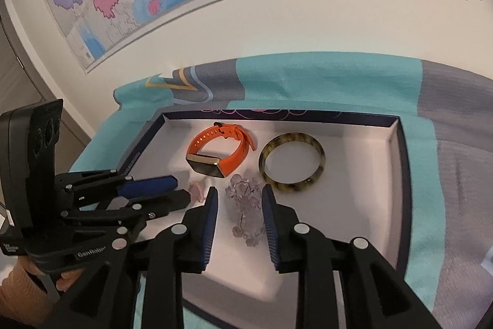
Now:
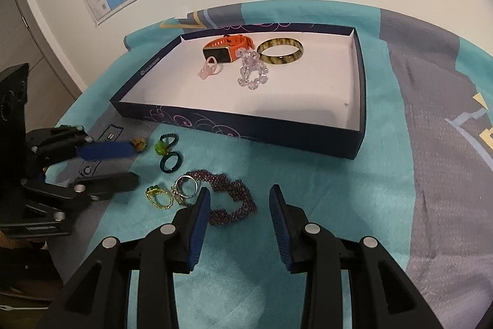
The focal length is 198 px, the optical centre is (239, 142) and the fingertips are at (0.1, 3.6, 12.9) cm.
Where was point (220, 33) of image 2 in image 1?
[210, 117]
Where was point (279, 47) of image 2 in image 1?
[290, 150]
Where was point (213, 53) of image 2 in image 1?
[198, 167]
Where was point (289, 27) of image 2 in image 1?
[304, 116]
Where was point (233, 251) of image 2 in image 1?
out of view
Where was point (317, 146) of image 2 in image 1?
out of view
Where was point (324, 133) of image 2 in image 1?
out of view
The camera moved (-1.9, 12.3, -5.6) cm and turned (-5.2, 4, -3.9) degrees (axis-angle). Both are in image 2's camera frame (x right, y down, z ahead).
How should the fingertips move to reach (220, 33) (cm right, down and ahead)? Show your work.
In image 1: (210, 117)
Lens distortion: too large to triangulate
Depth ~ 28.7 cm
Right of the camera ~ -2.9 cm
Down from the camera ~ -17.8 cm
Offset = (right, down, depth) - fingertips = (-2.9, -17.8, 28.7) - (0.1, 3.6, 12.9) = (-3.0, -21.4, 15.8) cm
If I closed now, would that point be between the fingertips? no
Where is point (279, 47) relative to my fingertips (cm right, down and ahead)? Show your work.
In image 1: (290, 150)
Lens distortion: too large to triangulate
Depth ~ 24.7 cm
Right of the camera ~ 5.6 cm
Down from the camera ~ -13.1 cm
Offset = (right, down, depth) - fingertips = (5.6, -13.1, 24.7) - (0.1, 3.6, 12.9) = (5.5, -16.7, 11.8) cm
If I closed now, would that point be between the fingertips? no
